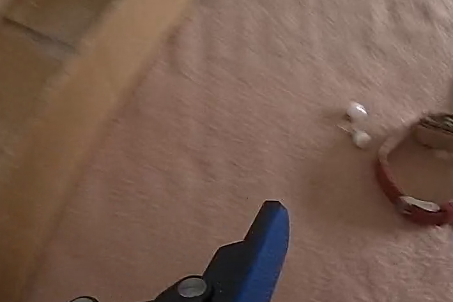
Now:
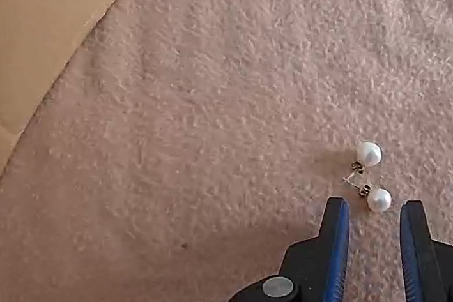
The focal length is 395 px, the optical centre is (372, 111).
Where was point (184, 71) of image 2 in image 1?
[236, 60]
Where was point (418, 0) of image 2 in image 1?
[400, 9]
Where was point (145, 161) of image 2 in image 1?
[211, 115]
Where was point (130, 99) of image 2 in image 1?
[199, 77]
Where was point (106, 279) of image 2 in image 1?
[181, 187]
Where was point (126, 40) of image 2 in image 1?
[194, 40]
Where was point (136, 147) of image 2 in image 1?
[205, 107]
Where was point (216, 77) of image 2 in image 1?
[257, 64]
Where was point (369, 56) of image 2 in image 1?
[361, 50]
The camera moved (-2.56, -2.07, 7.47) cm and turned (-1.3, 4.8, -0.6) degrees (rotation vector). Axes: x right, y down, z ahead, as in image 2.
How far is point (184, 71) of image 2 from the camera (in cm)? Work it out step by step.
Match in image 1: (236, 60)
Lens distortion: too large to triangulate
Estimated depth ≈ 14.1 cm
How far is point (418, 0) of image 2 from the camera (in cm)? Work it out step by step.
Match in image 1: (400, 9)
Lens distortion: small
Without the rotation = (400, 9) rotated by (1.3, -4.8, 0.6) degrees = (368, 0)
Shift in x = 368 - 418 = -50 px
Pixels from centre = 368 - 372 = -4 px
Depth = (focal length × move right - pixels from centre × move ahead) / shift = (395 × (-2.56) - (-4) × 7.47) / (-50) = (-1011.2 - (-29.88)) / (-50) = -981.32 / (-50) = 19.6 cm
